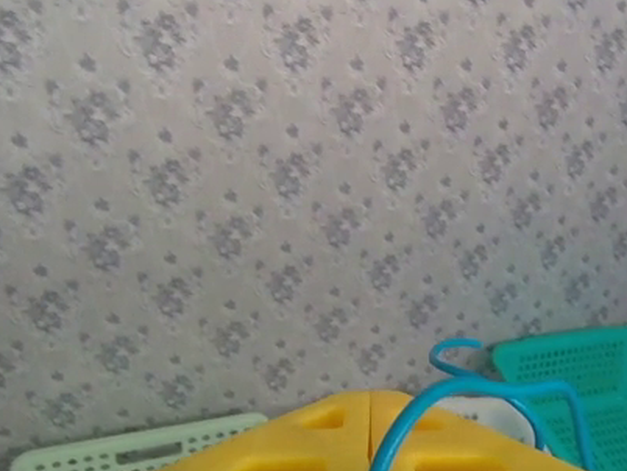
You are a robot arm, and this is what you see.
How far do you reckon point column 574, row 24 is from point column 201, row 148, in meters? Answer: 0.398 m
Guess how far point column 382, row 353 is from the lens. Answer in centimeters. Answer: 76.6 cm
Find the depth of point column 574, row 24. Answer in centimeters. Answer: 60.0 cm
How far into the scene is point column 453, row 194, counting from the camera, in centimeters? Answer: 67.0 cm
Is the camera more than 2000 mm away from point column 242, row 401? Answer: no
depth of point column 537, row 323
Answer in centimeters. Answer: 82.2 cm
